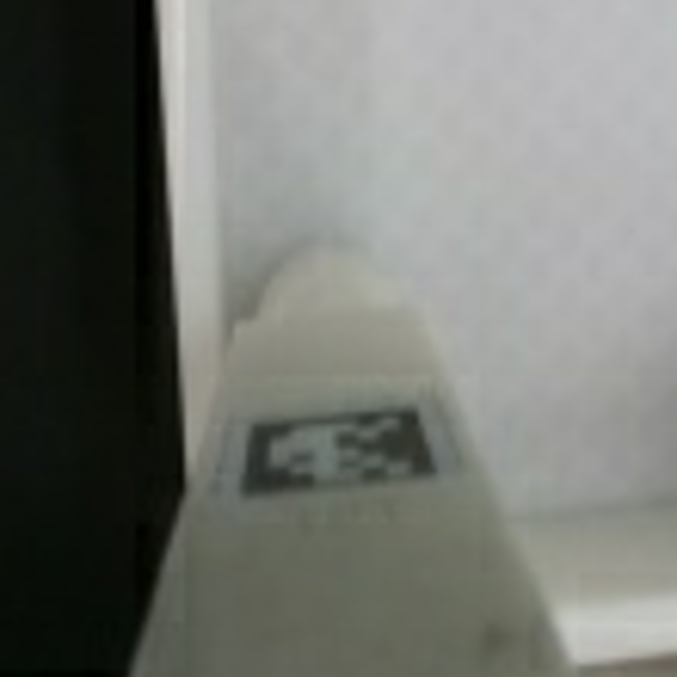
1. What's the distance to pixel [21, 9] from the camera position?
About 17.8 cm.
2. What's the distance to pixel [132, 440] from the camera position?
About 19.1 cm.
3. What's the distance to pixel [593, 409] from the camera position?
About 19.5 cm.
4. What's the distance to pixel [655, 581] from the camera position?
About 18.0 cm.
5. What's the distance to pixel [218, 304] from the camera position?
About 18.5 cm.
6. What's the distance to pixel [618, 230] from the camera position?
About 19.0 cm.
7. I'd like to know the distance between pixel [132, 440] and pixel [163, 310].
About 1.6 cm.
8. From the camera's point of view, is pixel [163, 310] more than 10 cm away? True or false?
True.
